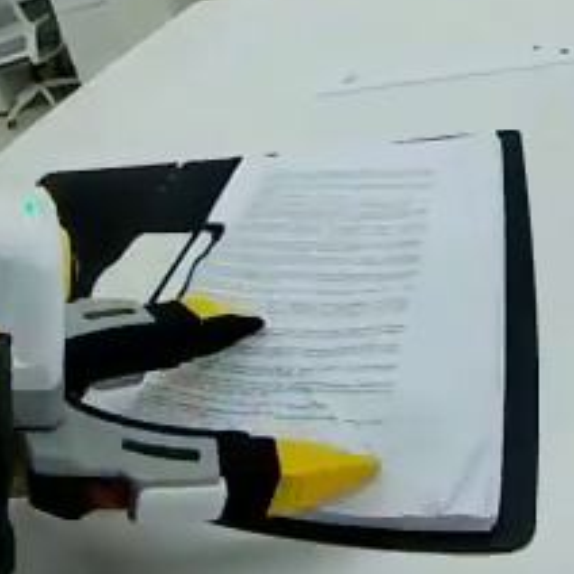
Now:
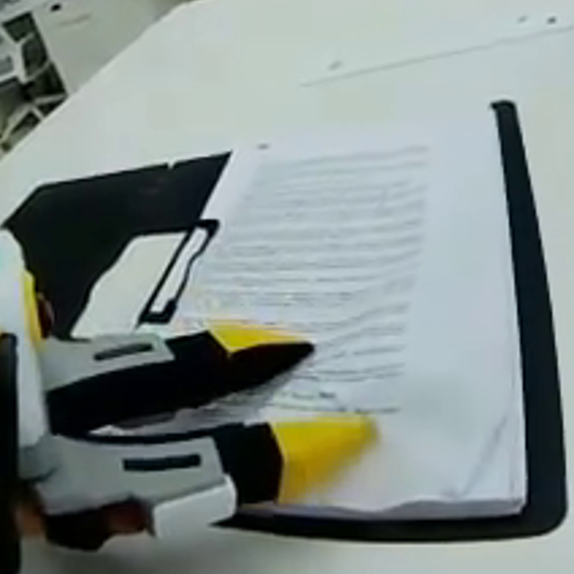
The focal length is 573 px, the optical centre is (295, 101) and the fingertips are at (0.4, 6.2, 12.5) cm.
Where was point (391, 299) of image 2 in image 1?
[386, 316]
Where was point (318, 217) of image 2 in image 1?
[320, 230]
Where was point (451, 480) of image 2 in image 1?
[434, 495]
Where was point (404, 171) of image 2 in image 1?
[408, 192]
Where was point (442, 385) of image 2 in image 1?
[430, 404]
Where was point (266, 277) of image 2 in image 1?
[267, 285]
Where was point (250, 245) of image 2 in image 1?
[253, 251]
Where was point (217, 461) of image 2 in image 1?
[216, 462]
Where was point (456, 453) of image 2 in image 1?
[439, 469]
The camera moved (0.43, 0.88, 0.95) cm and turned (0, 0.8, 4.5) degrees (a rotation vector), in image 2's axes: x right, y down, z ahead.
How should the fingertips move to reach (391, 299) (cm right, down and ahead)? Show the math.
In image 1: (386, 316)
Lens distortion: too large to triangulate
Depth ≈ 26.9 cm
Right of the camera ≈ 4.7 cm
Down from the camera ≈ 9.8 cm
Offset = (right, down, depth) - fingertips = (4.7, 9.8, 26.9) - (0.4, 6.2, 12.5) = (4.3, 3.6, 14.4) cm
Between the fingers? no
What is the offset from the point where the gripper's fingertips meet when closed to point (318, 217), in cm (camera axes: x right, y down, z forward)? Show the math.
In image 1: (320, 230)
Lens distortion: small
With the camera's turn undone = (320, 230) rotated by (0, -0.8, -4.5) degrees = (322, 228)
Disparity in y = 228 - 217 = 11 px
Pixels from centre = 228 - 101 = 127 px
Depth = (focal length * move down - pixels from centre * move ahead) / disparity = (573 * 0.88 - 127 * 0.95) / 11 = (504.24 - 120.65) / 11 = 383.59 / 11 = 34.9 cm
Right of the camera ≈ 1.4 cm
Down from the camera ≈ 7.2 cm
Offset = (right, down, depth) - fingertips = (1.4, 7.2, 34.9) - (0.4, 6.2, 12.5) = (1.0, 1.0, 22.4) cm
Between the fingers? no
